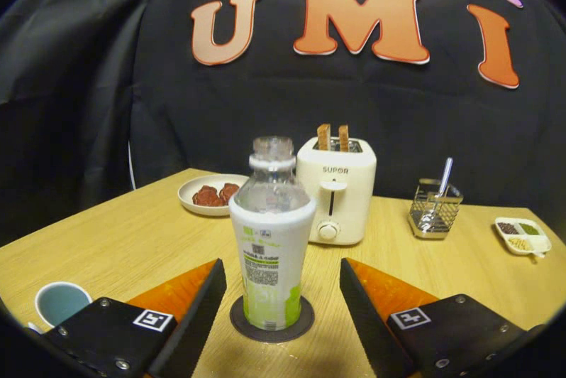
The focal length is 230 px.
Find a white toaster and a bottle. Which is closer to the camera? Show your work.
White toaster: pixel (335, 173), depth ≈ 29.0 cm
Bottle: pixel (272, 205), depth ≈ 12.8 cm
Compare the depths: 12.8 < 29.0
Closer: bottle
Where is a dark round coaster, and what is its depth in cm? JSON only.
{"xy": [259, 335], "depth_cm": 16.8}
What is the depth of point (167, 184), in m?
0.590
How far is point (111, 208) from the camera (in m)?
0.426
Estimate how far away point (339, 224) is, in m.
0.308
